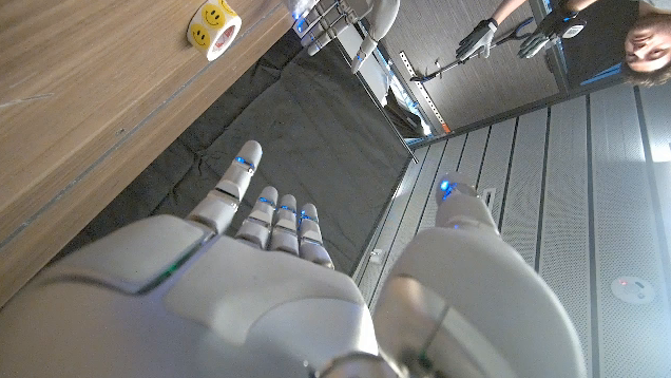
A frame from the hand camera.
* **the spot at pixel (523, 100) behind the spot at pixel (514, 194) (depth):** 0.8 feet
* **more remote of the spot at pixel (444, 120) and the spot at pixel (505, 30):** the spot at pixel (444, 120)
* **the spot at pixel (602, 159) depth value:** 4.3 feet
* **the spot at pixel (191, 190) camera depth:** 2.3 feet
